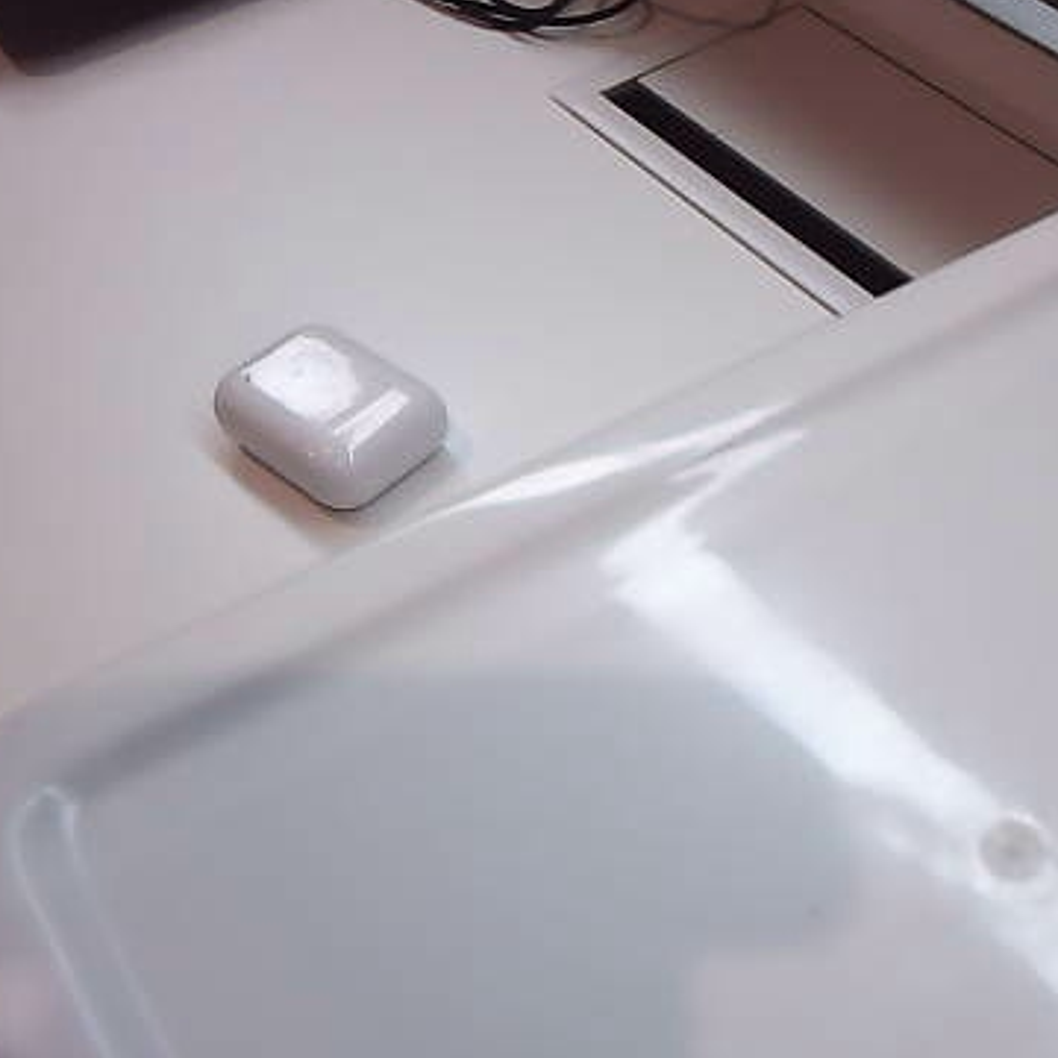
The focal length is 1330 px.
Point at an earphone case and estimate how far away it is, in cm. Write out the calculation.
Pixel: (333, 415)
Edges: (247, 361), (416, 474)
Size in pixels = √((416 - 247)² + (474 - 361)²) = 203 px
True size ≈ 5.3 cm
Distance from the camera = focal length · true size / size in pixels = 1330 · 5.3 / 203 = 34.7 cm
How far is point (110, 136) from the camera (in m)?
0.44
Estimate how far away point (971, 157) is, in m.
0.44
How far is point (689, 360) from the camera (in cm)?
38.8
